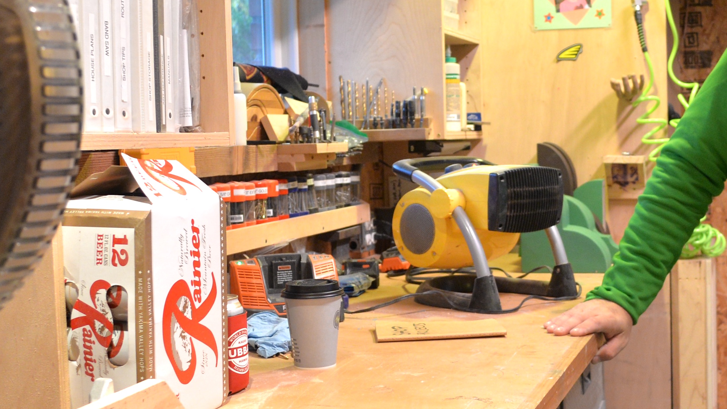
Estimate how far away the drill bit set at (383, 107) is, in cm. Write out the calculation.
Edge pixels: (337, 104), (427, 106)
Real size ≈ 25.4 cm
Size in pixels = √((427 − 337)² + (106 − 104)²) = 90 px
Focal length ≈ 1040 px
Depth = focal length × real size ÷ size in pixels = 1040 × 25.4 ÷ 90 = 293.5 cm
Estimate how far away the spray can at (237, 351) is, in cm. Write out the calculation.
Edge pixels: (236, 297), (238, 392)
Real size ≈ 14.8 cm
Size in pixels = √((238 − 236)² + (392 − 297)²) = 95 px
Depth = focal length × real size ÷ size in pixels = 1040 × 14.8 ÷ 95 = 162.0 cm
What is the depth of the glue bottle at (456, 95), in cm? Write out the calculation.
Edge pixels: (449, 48), (449, 132)
Real size ≈ 25.6 cm
Size in pixels = 132 − 48 = 84 px
Depth = focal length × real size ÷ size in pixels = 1040 × 25.6 ÷ 84 = 317.0 cm
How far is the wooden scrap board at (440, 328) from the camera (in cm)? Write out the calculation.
Edge pixels: (375, 330), (502, 326)
Real size ≈ 25.6 cm
Size in pixels = √((502 − 375)² + (330 − 326)²) = 127 px
Depth = focal length × real size ÷ size in pixels = 1040 × 25.6 ÷ 127 = 209.6 cm
